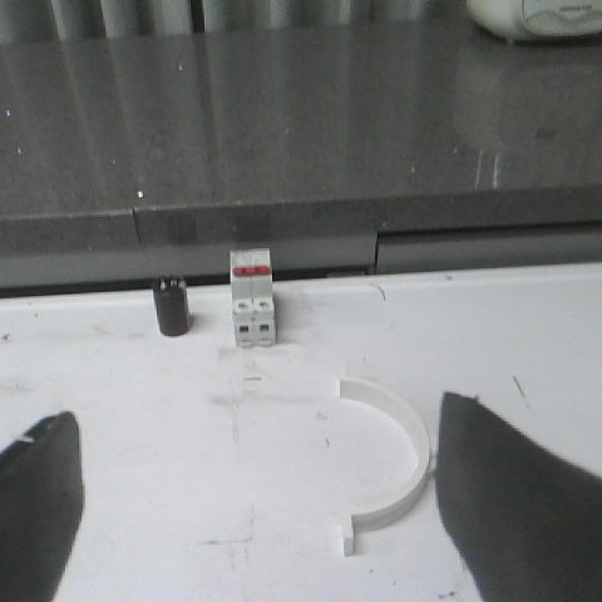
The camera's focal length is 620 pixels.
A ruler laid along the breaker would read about 8.1cm.
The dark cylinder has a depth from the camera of 53.0cm.
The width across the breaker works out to 3.4cm.
